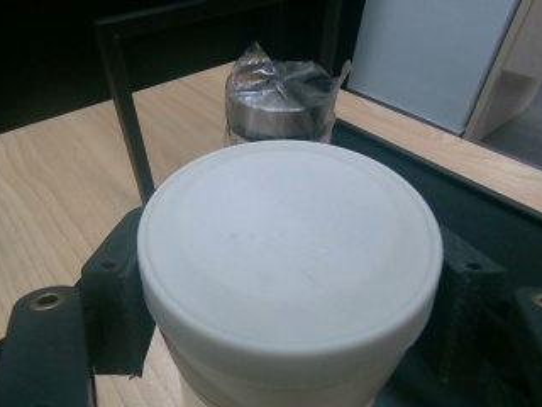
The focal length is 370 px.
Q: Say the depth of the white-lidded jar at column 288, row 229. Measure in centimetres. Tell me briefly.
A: The white-lidded jar at column 288, row 229 sits about 7.4 cm away.
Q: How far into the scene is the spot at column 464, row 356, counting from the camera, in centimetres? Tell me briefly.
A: The depth is 7.7 cm.
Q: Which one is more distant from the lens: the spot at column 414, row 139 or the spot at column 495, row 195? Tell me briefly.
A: The spot at column 414, row 139 is further away.
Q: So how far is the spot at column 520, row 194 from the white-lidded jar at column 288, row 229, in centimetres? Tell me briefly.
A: Best guess: 29.3 cm.
